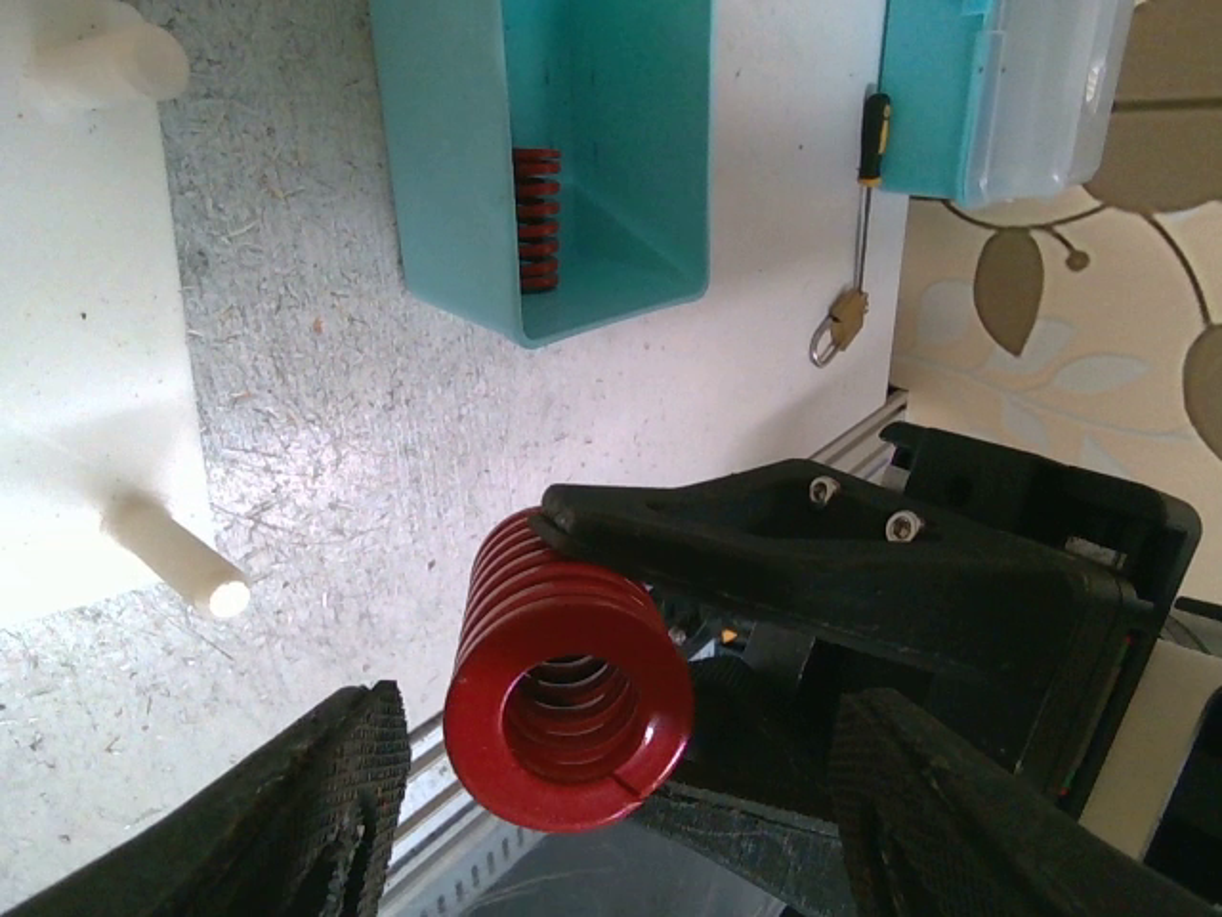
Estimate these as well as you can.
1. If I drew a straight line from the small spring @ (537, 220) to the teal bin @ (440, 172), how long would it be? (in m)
0.051 m
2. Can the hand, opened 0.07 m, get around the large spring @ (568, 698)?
yes
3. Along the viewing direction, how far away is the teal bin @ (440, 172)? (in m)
0.243 m
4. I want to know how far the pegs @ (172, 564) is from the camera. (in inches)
7.5 in
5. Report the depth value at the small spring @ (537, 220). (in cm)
28.7 cm
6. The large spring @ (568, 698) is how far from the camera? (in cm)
10.0 cm
